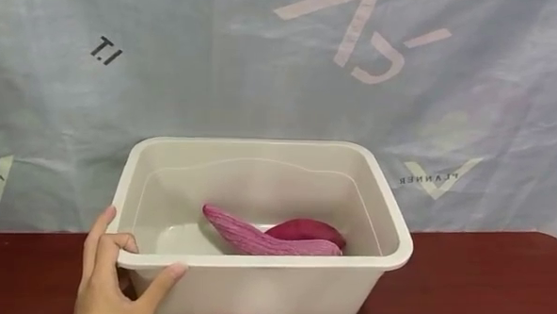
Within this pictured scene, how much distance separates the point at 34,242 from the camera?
65.0 centimetres

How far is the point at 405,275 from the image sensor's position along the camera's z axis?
0.671 meters

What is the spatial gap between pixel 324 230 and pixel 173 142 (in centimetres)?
25.3

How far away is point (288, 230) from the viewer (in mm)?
645

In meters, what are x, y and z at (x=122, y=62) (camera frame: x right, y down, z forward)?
(-0.182, -0.122, 0.505)

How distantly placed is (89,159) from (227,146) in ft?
0.612

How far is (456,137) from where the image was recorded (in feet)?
2.038

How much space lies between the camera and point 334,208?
26.99 inches

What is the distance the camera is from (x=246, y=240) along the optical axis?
0.617 m

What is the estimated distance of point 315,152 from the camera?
60.8 cm

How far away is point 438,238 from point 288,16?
492 mm

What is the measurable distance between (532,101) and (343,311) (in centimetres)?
37.6

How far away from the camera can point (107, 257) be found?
1.378 feet

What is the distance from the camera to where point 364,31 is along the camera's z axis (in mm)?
477

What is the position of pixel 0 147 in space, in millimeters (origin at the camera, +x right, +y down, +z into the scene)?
(-346, -12, 536)

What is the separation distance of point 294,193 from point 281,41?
272 mm

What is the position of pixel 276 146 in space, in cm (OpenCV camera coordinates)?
(-0.3, -1.6, 60.1)
